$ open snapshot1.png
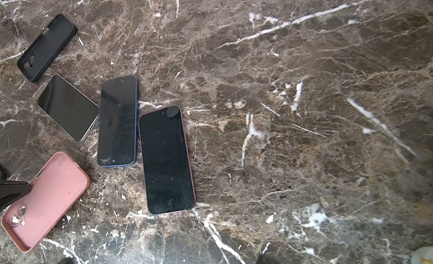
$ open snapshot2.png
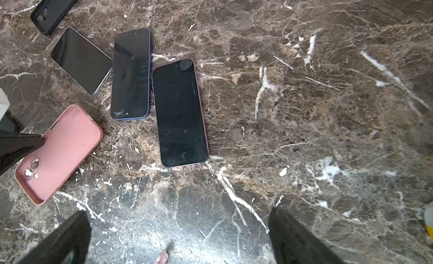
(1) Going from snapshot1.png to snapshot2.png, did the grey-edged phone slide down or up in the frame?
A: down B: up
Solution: B
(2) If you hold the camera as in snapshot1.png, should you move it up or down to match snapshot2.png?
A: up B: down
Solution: B
